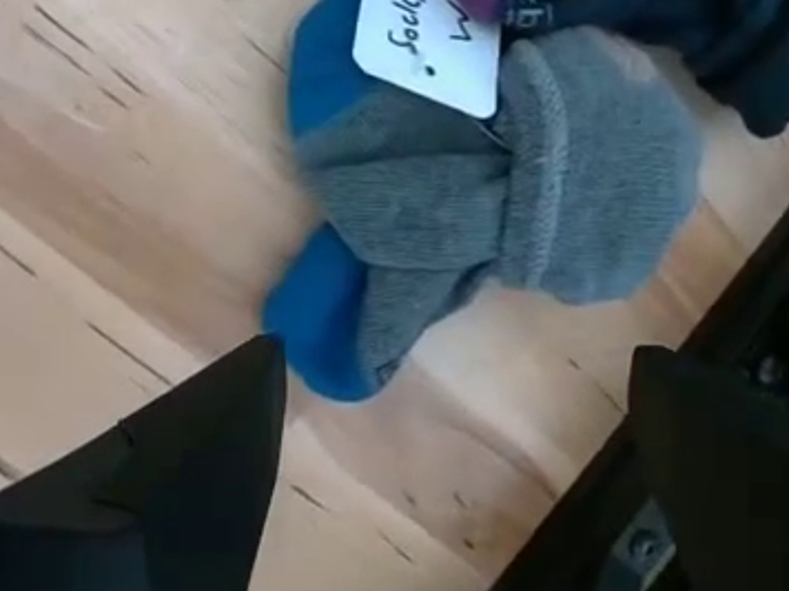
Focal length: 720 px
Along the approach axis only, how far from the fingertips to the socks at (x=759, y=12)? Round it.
10cm from the fingertips.
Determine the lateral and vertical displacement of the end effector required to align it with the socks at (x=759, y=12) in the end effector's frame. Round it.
The gripper should go 8cm to the right and 5cm up.
